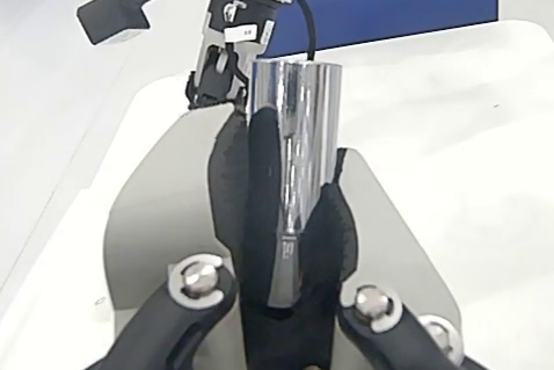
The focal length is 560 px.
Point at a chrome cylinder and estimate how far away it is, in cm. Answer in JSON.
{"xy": [296, 96], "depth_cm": 11.9}
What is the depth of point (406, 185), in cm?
57.0
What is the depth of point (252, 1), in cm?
43.7
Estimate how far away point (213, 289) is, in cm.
9.1
